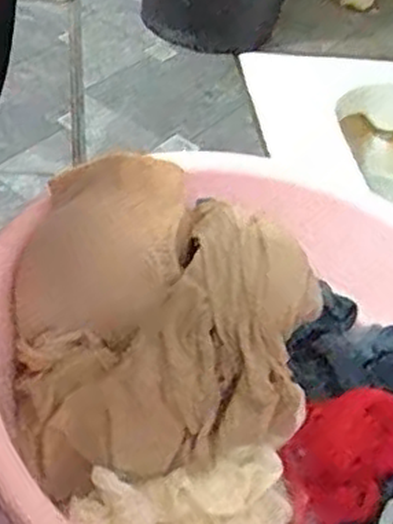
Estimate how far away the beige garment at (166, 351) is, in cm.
48.9
